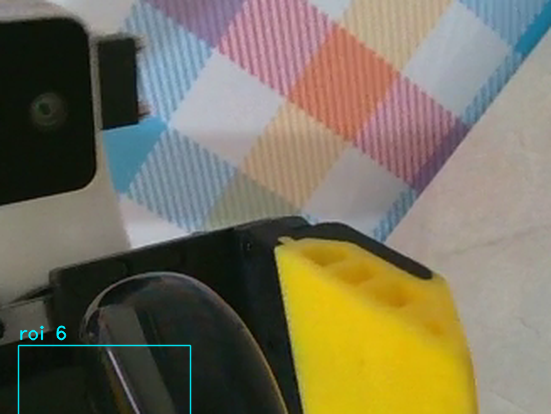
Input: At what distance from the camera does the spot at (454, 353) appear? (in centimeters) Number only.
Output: 12
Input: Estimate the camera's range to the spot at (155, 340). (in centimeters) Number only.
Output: 8
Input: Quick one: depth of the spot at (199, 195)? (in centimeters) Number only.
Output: 71
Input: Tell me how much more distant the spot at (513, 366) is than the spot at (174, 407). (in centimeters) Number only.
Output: 40
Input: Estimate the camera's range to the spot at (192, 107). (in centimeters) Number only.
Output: 68
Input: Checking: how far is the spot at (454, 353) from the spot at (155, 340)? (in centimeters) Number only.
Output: 6
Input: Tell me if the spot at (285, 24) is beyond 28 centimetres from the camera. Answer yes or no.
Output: yes
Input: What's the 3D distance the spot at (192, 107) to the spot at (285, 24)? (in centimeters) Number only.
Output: 12
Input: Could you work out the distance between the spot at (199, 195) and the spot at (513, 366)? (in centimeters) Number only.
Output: 37
